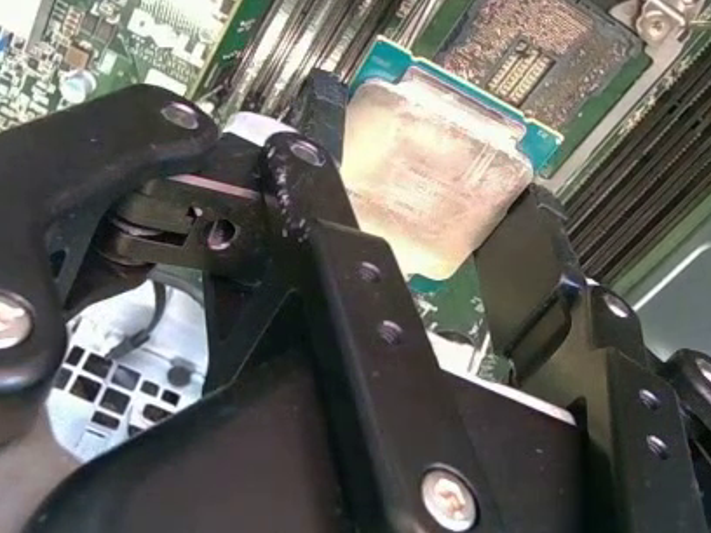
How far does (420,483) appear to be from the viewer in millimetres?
63

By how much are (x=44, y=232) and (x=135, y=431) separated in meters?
0.248

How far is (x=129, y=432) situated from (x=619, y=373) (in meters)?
0.249

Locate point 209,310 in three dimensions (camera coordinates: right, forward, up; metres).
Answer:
(-0.022, 0.108, -0.007)

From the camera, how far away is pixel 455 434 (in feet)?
0.231

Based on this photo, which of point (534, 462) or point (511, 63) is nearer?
point (534, 462)

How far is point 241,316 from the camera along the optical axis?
10.5 centimetres

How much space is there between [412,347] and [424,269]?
82mm

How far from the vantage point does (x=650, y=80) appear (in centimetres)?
21.0

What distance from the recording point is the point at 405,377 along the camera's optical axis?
0.243 feet

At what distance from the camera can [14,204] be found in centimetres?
7.4

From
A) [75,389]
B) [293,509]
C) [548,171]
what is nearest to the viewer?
[293,509]

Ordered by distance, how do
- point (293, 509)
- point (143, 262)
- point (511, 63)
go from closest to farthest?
point (293, 509)
point (143, 262)
point (511, 63)

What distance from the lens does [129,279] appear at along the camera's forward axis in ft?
0.328

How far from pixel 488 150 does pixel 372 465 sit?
3.56 inches

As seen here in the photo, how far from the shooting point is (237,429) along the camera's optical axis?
6.8 cm

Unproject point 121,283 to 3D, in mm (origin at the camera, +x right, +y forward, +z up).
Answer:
(-33, 99, -2)

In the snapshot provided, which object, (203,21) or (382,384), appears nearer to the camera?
(382,384)

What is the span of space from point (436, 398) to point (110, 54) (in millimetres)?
190

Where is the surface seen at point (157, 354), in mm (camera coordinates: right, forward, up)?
(-89, 321, -39)

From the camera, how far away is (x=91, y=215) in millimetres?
86

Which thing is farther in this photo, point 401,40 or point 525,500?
point 401,40

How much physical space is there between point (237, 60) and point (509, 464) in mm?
163
